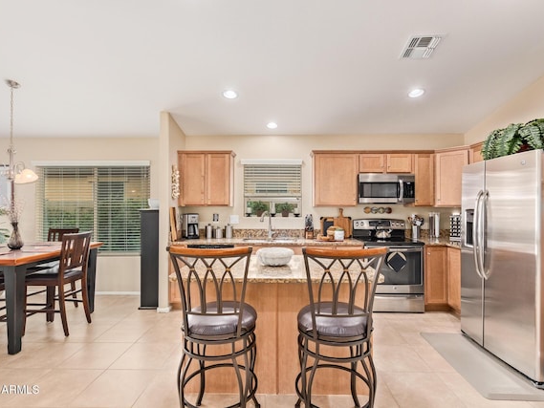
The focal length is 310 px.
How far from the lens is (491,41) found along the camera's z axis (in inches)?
113

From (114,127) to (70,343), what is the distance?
9.96ft

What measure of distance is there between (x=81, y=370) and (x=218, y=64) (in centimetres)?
311

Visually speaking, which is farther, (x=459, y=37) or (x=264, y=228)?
(x=264, y=228)

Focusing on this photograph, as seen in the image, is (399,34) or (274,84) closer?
(399,34)

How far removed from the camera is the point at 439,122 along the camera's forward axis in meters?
4.51

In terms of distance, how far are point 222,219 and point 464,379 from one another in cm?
371

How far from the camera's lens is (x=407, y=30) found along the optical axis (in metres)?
2.72

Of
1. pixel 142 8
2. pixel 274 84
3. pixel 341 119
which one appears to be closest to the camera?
pixel 142 8

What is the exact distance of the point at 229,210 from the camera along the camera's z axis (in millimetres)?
5083

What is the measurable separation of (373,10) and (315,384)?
293cm

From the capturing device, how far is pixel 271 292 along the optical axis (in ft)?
7.46

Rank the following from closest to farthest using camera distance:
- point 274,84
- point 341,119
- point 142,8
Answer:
point 142,8 → point 274,84 → point 341,119

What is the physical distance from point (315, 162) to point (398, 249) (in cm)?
172

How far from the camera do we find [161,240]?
4.21m

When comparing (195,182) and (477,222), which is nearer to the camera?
(477,222)

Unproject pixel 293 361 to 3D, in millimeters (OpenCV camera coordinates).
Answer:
(155, 1149, 2257)

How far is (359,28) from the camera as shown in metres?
2.71

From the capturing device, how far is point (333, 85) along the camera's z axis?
11.9 ft

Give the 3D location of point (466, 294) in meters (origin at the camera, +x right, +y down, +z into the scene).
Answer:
(2.07, 0.97, 3.27)

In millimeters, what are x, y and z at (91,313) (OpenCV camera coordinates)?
(-2360, 1439, 4101)

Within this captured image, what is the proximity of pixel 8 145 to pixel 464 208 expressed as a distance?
22.3 ft

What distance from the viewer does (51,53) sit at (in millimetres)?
3082
